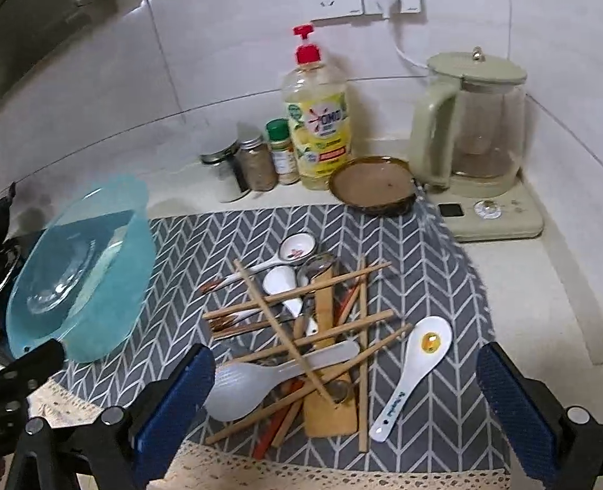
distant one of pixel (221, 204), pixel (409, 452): pixel (221, 204)
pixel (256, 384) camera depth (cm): 30.1
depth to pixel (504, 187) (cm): 38.4
